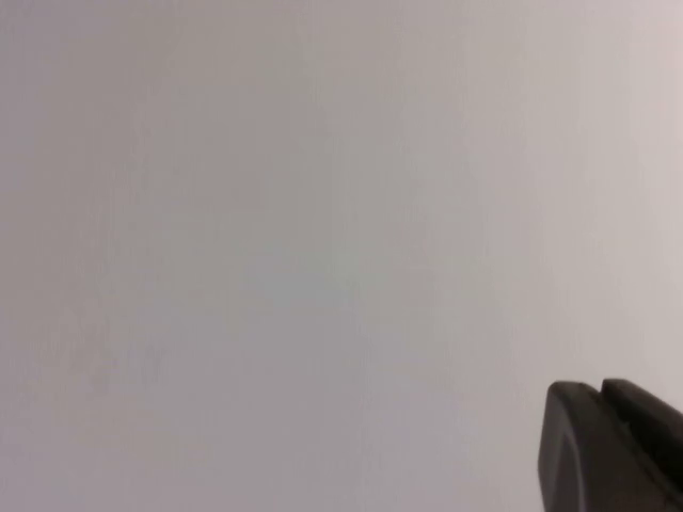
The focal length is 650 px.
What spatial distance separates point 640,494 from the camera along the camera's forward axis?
0.251ft

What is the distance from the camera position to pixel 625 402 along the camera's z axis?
10.3cm

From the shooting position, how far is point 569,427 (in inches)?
3.91

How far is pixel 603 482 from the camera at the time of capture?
0.260 ft

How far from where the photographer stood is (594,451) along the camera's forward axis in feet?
0.288

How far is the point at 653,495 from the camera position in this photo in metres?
0.076
